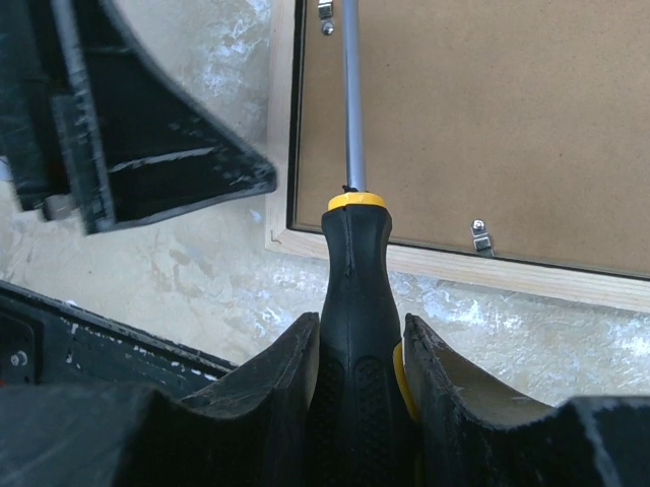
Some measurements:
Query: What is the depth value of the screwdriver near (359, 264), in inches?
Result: 4.6 inches.
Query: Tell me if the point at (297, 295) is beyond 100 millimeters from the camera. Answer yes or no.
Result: Yes.
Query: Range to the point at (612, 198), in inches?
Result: 7.5 inches.
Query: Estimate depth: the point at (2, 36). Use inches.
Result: 5.7 inches.
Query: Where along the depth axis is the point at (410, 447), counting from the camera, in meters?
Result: 0.097 meters.
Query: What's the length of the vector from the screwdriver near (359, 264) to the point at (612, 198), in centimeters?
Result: 14.6 centimeters.
